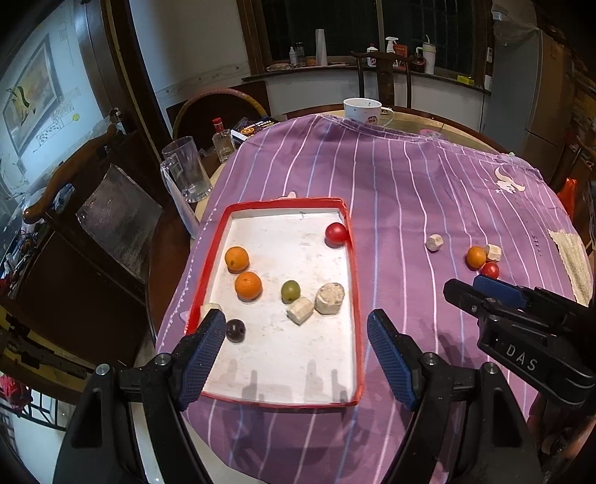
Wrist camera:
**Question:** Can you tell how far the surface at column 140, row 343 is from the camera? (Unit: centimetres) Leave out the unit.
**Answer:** 102.5

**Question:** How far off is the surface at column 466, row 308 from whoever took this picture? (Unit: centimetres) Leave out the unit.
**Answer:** 12.2

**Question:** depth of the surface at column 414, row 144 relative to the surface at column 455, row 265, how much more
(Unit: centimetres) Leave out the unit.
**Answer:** 21.6

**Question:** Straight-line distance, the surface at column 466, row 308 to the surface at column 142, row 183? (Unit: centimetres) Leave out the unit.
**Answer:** 89.1

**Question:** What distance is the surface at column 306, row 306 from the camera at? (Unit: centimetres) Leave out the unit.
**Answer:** 25.8

